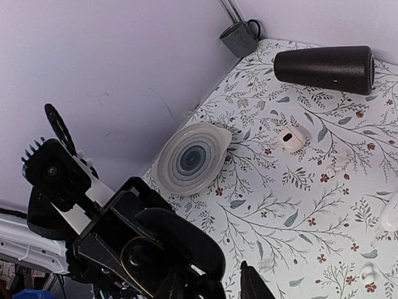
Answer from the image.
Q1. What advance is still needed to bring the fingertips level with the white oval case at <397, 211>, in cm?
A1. 13cm.

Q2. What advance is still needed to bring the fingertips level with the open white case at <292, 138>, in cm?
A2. 32cm.

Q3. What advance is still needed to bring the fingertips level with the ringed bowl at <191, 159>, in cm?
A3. 42cm.

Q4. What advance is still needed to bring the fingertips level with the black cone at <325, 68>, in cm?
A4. 35cm.

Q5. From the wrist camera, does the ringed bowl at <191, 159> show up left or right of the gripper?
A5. Left.

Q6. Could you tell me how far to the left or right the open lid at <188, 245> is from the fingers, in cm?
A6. Left 1cm.

